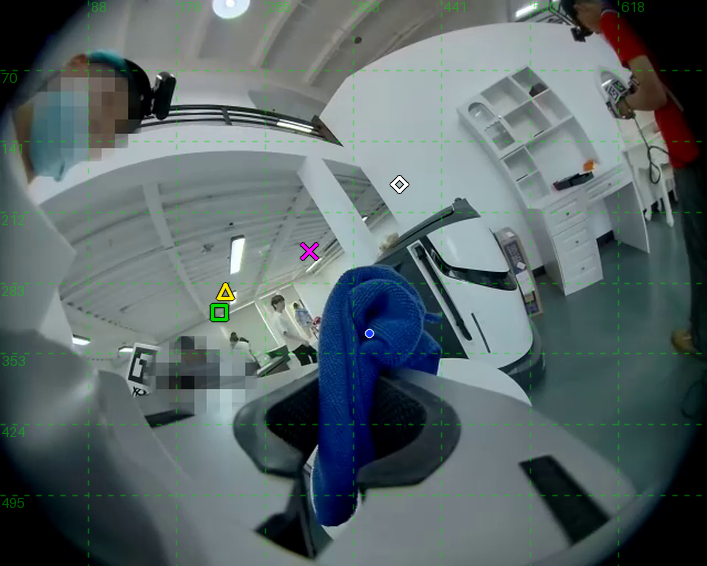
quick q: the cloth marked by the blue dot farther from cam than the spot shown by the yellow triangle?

no

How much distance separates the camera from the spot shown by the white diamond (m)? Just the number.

1.90

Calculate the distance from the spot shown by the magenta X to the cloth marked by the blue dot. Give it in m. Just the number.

5.10

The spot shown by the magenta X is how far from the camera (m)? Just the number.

4.95

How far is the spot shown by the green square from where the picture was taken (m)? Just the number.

4.34

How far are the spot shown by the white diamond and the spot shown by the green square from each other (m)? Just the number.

5.73

